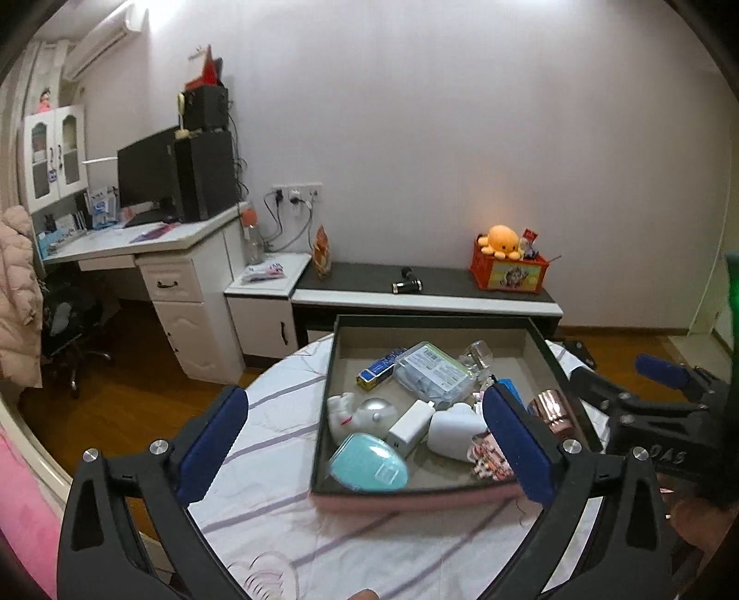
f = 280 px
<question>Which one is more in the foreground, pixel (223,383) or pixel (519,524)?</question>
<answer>pixel (519,524)</answer>
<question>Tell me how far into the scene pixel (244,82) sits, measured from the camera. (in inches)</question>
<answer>approximately 37.2 inches</answer>
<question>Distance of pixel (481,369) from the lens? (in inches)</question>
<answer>approximately 12.8 inches</answer>
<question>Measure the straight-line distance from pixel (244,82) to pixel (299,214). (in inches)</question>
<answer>approximately 29.3 inches</answer>
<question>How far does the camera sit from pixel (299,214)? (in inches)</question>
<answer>approximately 50.4 inches</answer>
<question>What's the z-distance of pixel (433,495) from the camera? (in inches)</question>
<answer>approximately 7.0 inches</answer>
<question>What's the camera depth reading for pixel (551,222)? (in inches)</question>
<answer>approximately 46.5 inches</answer>
